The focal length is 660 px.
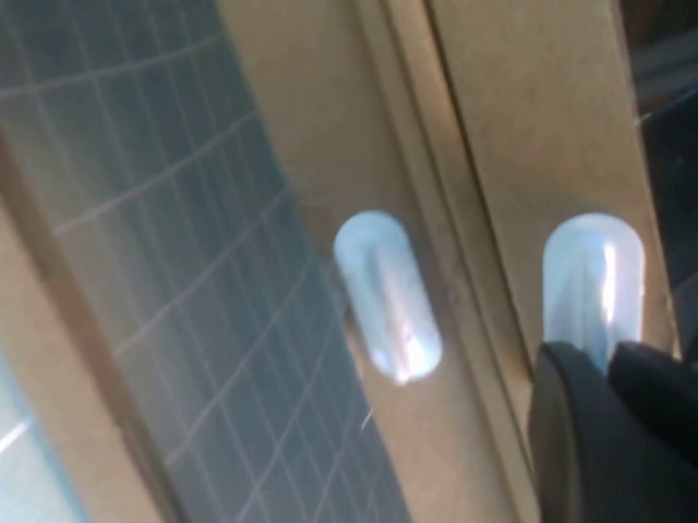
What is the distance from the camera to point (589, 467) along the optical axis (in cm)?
6.9

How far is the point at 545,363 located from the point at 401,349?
3.4 cm

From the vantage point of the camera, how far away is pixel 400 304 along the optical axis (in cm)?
13.8

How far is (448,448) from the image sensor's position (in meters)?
0.16

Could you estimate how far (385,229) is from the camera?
13.4cm

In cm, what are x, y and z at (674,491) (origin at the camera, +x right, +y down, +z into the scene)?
(3.2, 2.1, 6.3)

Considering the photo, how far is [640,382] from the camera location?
3.88 inches

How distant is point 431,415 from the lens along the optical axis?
0.504 ft

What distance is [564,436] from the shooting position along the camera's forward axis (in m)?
0.08

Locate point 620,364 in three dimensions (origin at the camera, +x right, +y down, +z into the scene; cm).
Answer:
(4.4, 1.5, 10.5)

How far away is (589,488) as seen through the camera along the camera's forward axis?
0.208 feet

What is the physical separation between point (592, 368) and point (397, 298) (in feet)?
0.15

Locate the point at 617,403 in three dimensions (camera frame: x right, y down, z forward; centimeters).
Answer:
(3.7, 1.8, 8.9)

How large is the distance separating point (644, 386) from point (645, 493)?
0.04 metres

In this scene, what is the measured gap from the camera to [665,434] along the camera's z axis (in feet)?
0.29
